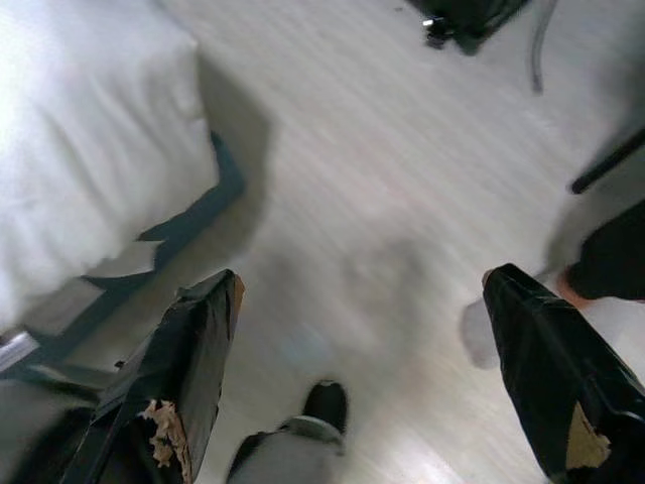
Quick check: how far is the point at (171, 53) from the pale wooden floor at (403, 202)? I need it in centimetres.
Answer: About 45.2 centimeters.
Determine whether the pale wooden floor at (403, 202) is positioned at a distance of less than 37 centimeters from the camera.
Answer: No.
how much farther is the point at (360, 294) compared to the point at (171, 53)
I need it in centimetres.
Answer: About 32.4 centimeters.
how far away is the point at (602, 382) from the camera in this shot
I need it in centimetres.
Answer: About 6.2 centimeters.
Please tell me the depth of the point at (453, 209) as seen from the camera. I need it in centimetres.
Answer: About 68.7 centimeters.
I want to know how far the point at (399, 312) is from the camera. I need it in centimetres.
Answer: About 65.0 centimeters.
How far into the scene is the point at (489, 384), counting from the camera? I need it in centimetres.
Answer: About 62.2 centimeters.
